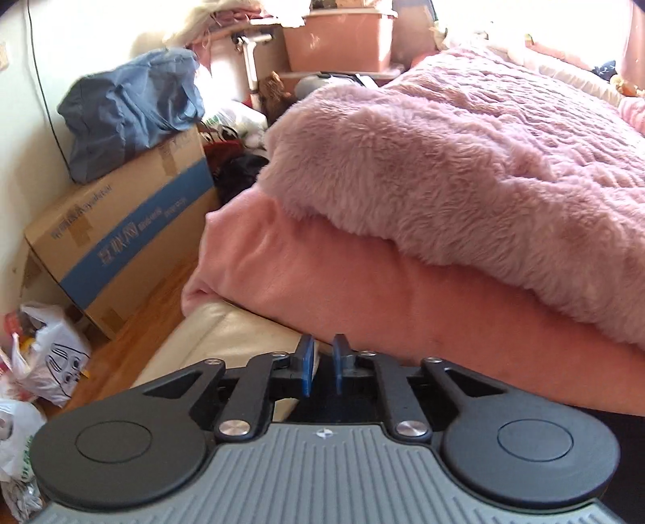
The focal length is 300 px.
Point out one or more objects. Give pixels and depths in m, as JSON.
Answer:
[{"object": "cardboard box", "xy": [121, 238], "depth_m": 0.701}, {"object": "pink sheet", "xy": [363, 294], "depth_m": 0.240}, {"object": "blue bag", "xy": [129, 109], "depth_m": 0.572}]

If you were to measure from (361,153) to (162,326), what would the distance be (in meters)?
0.780

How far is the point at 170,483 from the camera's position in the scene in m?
0.040

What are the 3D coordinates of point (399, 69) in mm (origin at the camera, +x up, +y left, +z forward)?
(1026, -389, 1283)

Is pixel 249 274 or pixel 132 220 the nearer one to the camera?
pixel 249 274

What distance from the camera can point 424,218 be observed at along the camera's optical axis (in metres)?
0.198

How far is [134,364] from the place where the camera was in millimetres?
683

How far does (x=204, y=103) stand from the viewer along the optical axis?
0.873m

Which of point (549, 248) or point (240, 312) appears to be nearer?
point (549, 248)

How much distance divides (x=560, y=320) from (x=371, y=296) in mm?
166

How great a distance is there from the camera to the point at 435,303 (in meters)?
0.221

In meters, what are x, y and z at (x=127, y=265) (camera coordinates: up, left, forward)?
(0.012, 0.562, 0.741)

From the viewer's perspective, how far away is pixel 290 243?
280mm

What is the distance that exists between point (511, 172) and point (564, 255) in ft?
0.229

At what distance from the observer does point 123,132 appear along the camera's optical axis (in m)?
0.571

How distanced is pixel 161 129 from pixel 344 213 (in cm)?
72.2

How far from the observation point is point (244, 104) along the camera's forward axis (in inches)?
41.91

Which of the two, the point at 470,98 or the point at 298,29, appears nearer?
the point at 470,98
